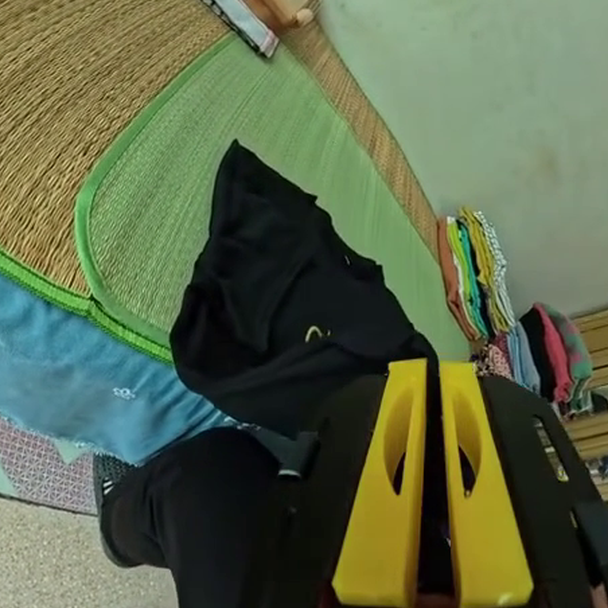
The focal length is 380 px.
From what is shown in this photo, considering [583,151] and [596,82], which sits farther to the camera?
[583,151]

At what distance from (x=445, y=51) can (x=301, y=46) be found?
1.569 feet

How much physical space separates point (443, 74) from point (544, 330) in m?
1.305

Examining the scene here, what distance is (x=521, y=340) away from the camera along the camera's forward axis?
166.8cm

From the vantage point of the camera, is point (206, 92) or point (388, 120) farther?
point (388, 120)

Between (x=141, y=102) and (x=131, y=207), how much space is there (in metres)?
0.168

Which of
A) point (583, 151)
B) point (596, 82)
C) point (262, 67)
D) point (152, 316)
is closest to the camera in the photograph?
point (152, 316)

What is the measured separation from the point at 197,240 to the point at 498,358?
4.083 ft

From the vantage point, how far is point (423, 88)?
1.166 metres

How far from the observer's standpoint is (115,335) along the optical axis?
1.140ft

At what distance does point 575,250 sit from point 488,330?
0.769m

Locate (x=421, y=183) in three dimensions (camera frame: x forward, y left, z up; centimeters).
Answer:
(147.9, -44.9, 50.4)

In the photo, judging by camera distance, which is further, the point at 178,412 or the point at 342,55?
the point at 342,55

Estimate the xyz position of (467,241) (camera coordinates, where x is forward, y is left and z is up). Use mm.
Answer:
(1393, -620, 264)

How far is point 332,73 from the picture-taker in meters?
1.041

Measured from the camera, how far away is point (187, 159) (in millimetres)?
501

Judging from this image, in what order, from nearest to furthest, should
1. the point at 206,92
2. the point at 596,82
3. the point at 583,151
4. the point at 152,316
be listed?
the point at 152,316 → the point at 206,92 → the point at 596,82 → the point at 583,151

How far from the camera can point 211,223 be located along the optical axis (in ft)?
1.622

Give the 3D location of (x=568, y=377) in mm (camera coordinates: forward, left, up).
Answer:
(1493, -1260, -323)

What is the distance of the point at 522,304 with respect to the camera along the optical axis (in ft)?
6.745

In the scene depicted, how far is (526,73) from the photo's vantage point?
1.023 meters

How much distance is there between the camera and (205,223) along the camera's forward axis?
1.624 feet

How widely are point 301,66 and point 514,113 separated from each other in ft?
2.603
